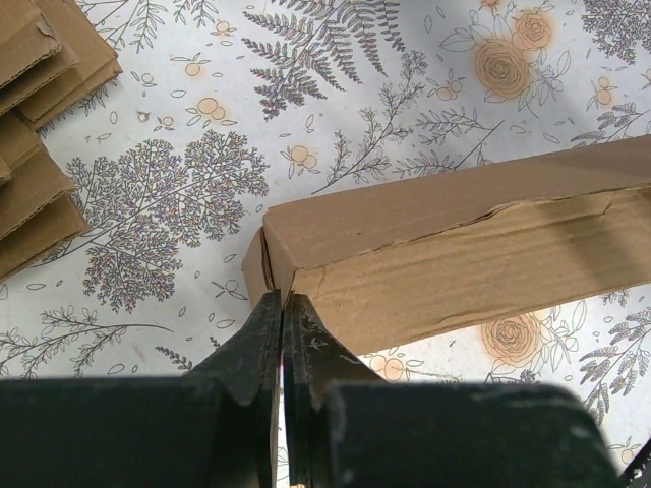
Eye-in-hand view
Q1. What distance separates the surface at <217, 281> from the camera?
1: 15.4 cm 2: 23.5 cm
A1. 2

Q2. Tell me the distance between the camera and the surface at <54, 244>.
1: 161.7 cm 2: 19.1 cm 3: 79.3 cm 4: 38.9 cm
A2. 2

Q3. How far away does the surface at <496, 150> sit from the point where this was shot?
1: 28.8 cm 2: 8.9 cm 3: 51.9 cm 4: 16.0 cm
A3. 1

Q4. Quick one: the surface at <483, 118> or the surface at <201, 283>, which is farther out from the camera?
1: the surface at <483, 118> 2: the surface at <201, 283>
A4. 1

